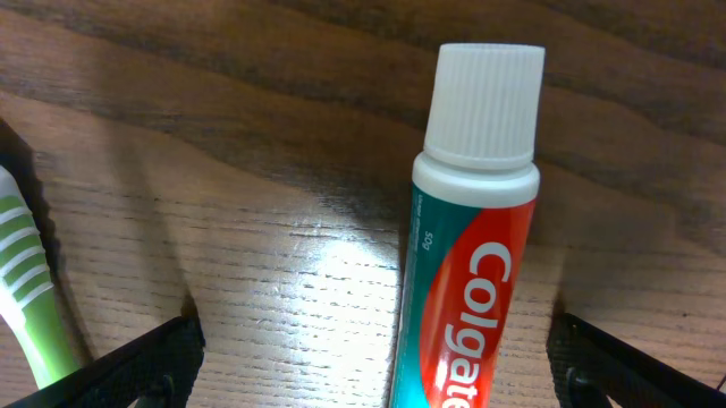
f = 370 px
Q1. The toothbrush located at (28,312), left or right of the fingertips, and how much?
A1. Left by 74 millimeters.

